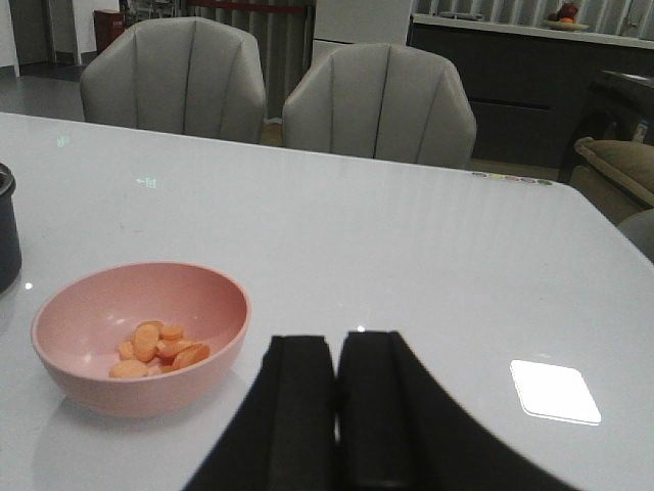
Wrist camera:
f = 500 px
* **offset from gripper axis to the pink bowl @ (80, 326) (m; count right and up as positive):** [-0.172, -0.111]
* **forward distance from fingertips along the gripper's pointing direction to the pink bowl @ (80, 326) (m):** 0.204
